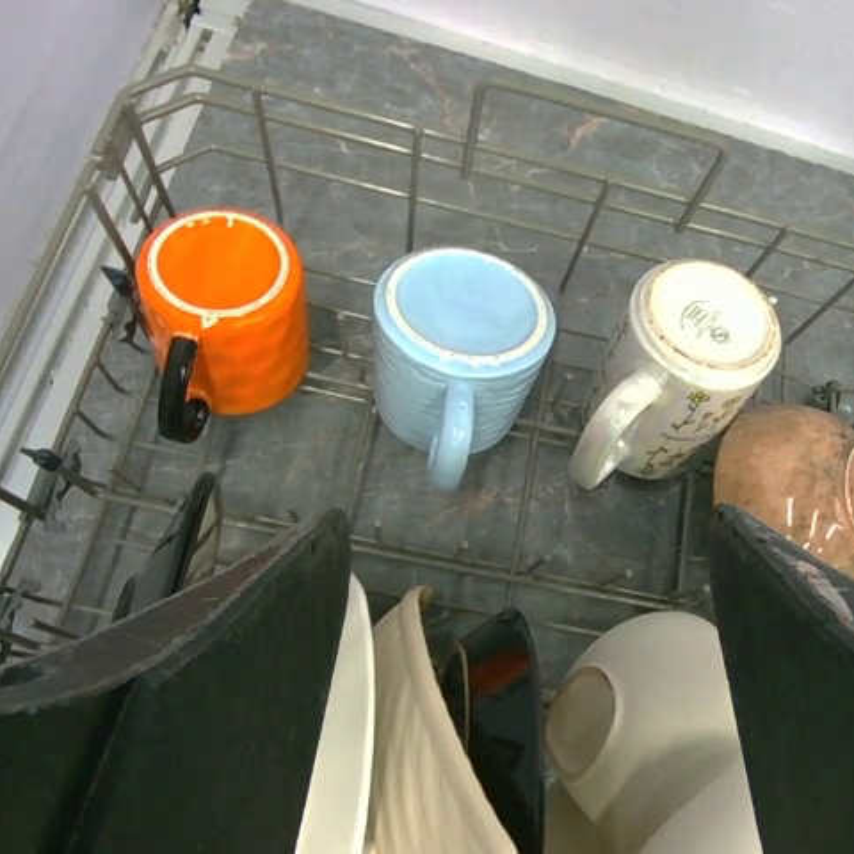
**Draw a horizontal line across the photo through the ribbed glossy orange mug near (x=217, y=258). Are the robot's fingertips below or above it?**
below

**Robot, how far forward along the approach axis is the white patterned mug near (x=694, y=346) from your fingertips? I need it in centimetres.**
21.1

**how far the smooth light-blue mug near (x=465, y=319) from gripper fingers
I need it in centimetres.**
29.0

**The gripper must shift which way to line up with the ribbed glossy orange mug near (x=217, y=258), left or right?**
left

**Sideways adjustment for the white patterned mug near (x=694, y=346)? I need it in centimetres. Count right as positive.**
8.7

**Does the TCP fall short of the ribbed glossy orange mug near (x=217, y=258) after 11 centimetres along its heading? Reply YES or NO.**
YES

